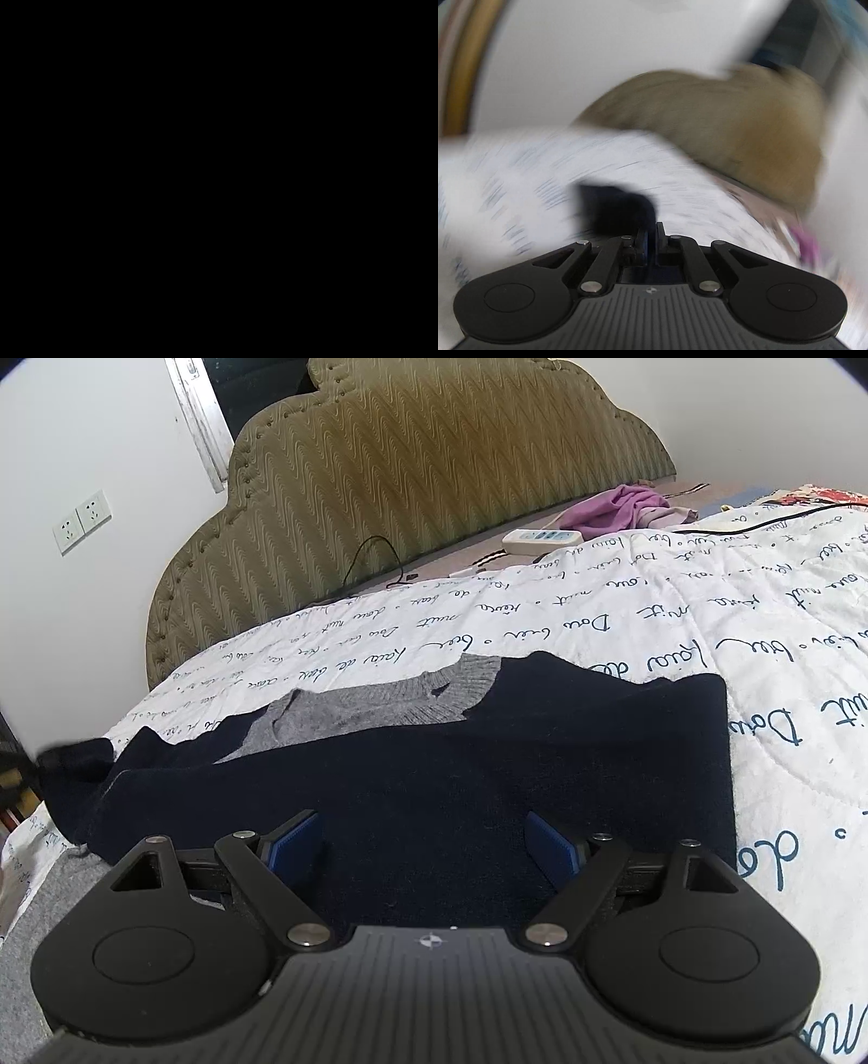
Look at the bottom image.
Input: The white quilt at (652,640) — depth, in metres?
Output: 0.209m
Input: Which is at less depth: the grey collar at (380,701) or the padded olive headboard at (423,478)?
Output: the grey collar
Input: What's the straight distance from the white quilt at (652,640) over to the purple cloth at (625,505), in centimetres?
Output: 55.6cm
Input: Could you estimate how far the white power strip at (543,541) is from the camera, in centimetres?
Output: 63.6cm
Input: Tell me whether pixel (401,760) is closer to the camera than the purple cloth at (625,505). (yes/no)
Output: yes
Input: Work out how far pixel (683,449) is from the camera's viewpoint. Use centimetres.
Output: 118.2cm
